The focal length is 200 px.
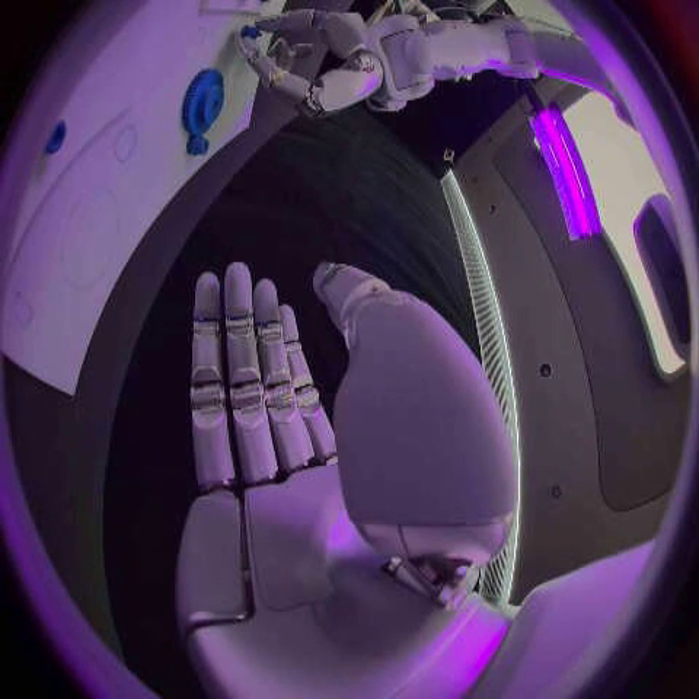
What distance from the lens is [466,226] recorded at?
6.004 feet

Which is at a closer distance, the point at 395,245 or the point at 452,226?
the point at 395,245

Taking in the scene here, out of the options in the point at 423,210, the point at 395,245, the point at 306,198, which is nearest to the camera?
the point at 306,198

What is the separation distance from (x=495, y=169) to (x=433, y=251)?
133.6 cm

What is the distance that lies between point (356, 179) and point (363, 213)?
0.817ft

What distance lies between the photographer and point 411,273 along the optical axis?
45.50 inches

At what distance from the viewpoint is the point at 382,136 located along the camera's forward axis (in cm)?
155.6

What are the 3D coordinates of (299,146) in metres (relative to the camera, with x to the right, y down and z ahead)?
(-0.269, -0.954, 0.899)

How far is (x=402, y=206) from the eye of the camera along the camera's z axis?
133.0 centimetres

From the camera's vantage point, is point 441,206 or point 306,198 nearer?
point 306,198

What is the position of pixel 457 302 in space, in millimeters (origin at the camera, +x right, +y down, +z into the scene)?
(952, -312, 1470)

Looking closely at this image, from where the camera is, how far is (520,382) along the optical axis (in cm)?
112.9

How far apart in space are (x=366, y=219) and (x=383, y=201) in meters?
0.296

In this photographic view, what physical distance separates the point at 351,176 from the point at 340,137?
0.394 metres

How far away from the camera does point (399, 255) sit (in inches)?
44.42

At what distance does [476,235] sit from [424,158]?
124.3 centimetres

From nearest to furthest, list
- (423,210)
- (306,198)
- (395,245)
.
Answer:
(306,198), (395,245), (423,210)

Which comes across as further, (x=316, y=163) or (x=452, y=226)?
(x=452, y=226)

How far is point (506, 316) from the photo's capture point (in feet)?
4.391

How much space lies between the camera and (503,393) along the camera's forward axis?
1181 millimetres

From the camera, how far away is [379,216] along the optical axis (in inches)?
43.91

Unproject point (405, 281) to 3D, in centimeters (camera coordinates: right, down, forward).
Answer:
(35.7, -31.4, 109.4)

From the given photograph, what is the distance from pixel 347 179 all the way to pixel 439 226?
1.106 m
